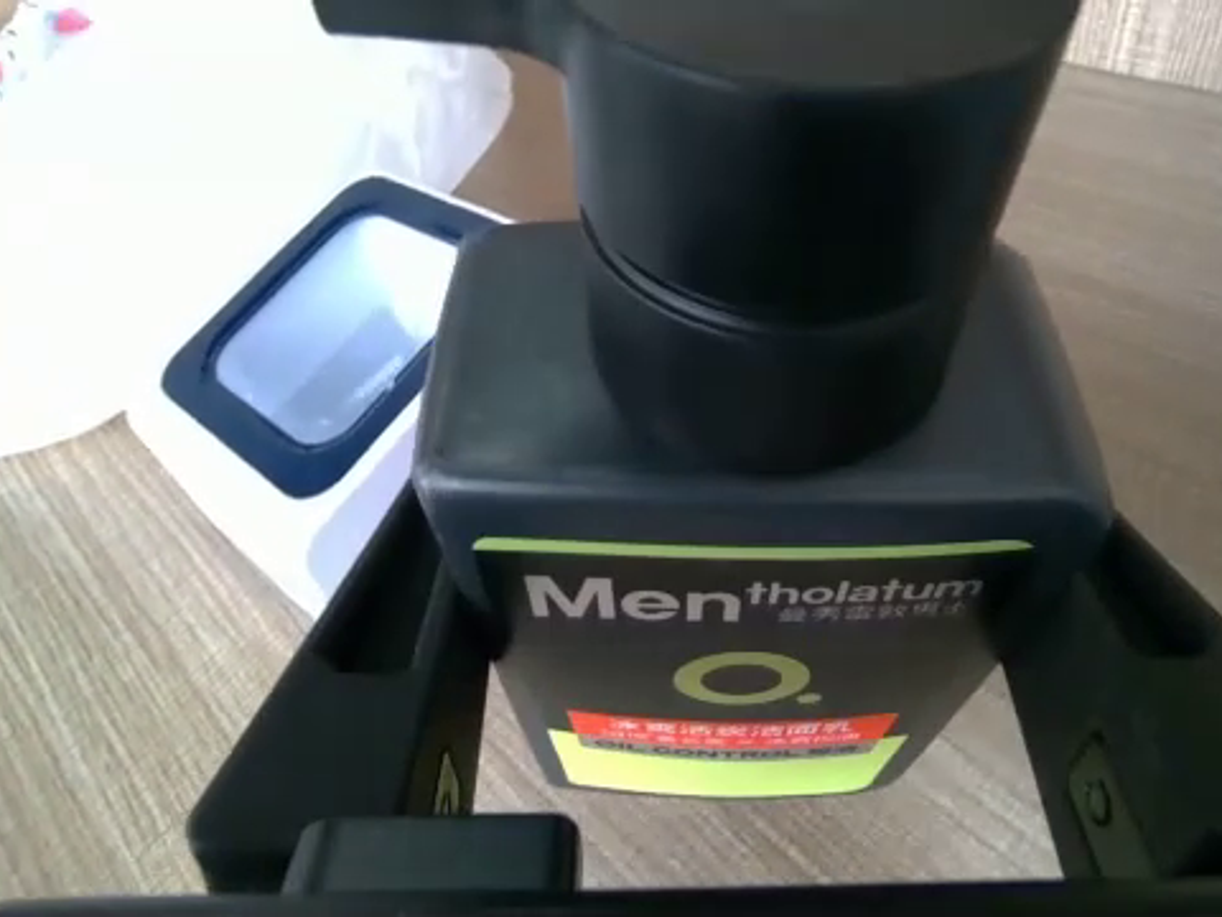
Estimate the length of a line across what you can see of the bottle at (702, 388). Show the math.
Real size: about 6.6 cm
Edges: (425, 407), (1065, 364)
Size in the image = sqrt((1065 - 425)^2 + (407 - 364)^2) = 641 px
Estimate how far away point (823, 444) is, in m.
0.076
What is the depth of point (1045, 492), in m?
0.078
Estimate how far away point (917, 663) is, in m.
0.102
